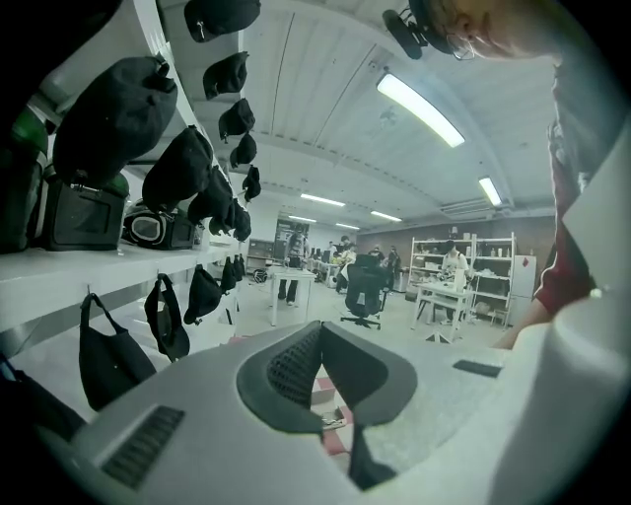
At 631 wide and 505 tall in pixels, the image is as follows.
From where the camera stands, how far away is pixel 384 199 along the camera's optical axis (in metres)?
3.840

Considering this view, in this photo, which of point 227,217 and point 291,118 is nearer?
point 227,217

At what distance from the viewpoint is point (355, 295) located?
6.210 feet

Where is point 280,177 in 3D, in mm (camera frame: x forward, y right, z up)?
(3410, -890, 1766)

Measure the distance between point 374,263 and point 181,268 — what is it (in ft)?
6.041

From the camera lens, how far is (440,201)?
3279 millimetres

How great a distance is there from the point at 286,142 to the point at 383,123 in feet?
5.078

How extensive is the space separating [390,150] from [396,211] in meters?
2.761

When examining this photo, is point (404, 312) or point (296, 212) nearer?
point (404, 312)

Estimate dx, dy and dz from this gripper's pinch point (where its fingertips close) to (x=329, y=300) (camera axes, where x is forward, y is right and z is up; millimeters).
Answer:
(3215, 296, -1145)

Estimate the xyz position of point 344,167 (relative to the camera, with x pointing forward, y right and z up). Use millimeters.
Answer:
(2457, 501, 1464)

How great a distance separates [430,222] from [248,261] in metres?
5.781

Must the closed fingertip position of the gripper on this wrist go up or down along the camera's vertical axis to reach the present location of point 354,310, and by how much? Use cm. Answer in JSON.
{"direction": "down", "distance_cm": 75.8}

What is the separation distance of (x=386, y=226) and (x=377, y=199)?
4.498 feet

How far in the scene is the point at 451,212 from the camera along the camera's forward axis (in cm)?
317.5

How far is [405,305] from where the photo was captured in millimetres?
3334

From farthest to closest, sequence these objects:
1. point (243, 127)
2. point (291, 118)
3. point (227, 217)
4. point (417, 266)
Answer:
point (417, 266) > point (291, 118) > point (227, 217) > point (243, 127)

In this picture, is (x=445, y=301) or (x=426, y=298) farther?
(x=426, y=298)

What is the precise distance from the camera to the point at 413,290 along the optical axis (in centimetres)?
388.5

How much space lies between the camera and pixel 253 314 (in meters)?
2.136

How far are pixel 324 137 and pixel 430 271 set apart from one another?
428.6cm

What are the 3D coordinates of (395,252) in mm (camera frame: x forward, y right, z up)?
(4546, 2596, -145)

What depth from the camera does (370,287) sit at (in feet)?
5.942

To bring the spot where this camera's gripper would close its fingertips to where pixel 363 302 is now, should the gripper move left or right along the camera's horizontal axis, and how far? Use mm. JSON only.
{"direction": "right", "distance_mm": 593}

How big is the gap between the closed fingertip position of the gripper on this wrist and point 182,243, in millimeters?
821

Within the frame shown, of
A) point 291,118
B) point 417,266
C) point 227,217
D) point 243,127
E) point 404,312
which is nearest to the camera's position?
point 243,127

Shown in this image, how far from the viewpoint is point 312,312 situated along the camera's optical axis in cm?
254.8
